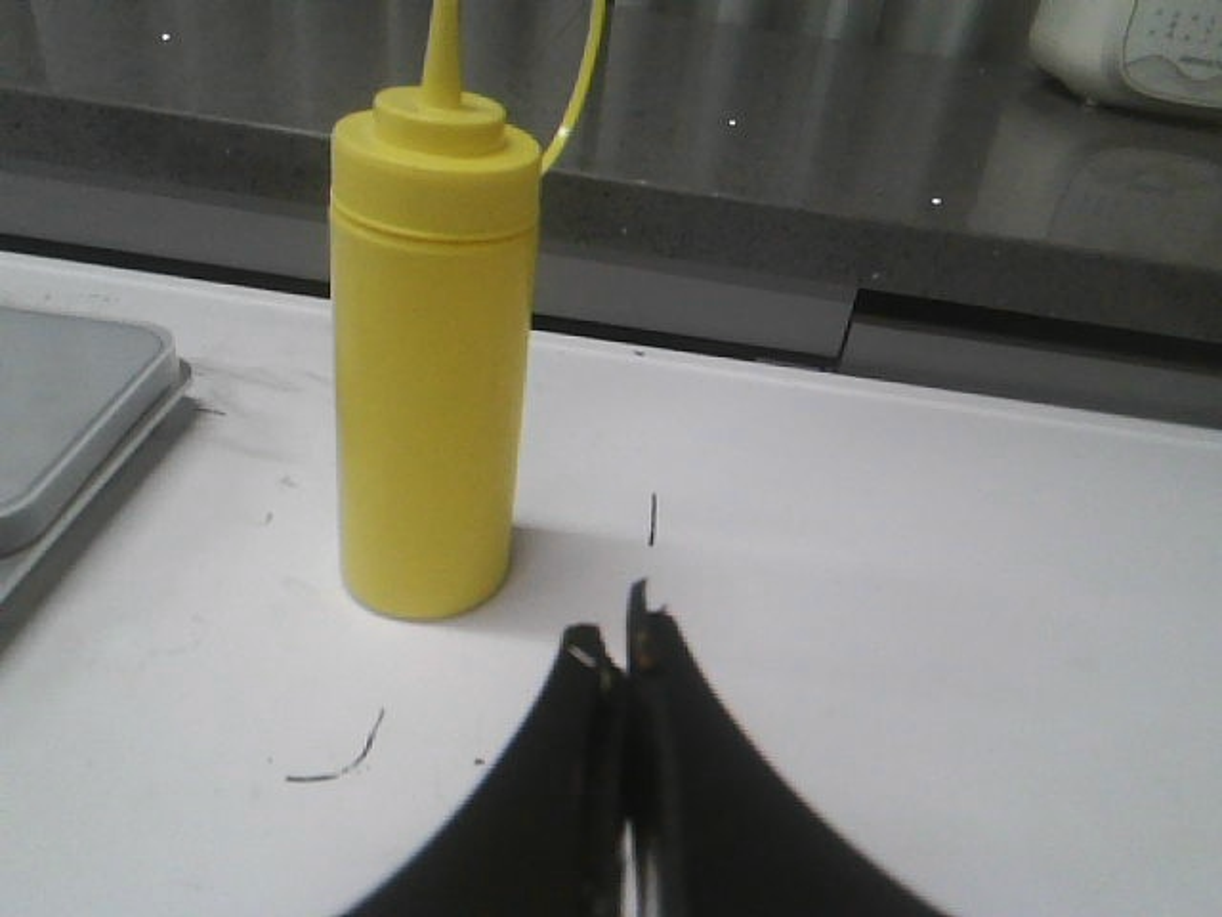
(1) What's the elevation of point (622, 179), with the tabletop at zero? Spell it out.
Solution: four inches
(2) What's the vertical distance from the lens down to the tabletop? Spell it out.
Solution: nine inches
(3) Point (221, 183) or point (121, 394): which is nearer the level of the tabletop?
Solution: point (121, 394)
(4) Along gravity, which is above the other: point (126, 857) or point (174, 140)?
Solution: point (174, 140)
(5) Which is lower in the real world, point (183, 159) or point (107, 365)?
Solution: point (107, 365)
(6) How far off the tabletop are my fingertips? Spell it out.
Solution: six inches
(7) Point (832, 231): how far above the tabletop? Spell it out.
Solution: three inches
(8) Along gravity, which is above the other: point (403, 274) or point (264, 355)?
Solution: point (403, 274)
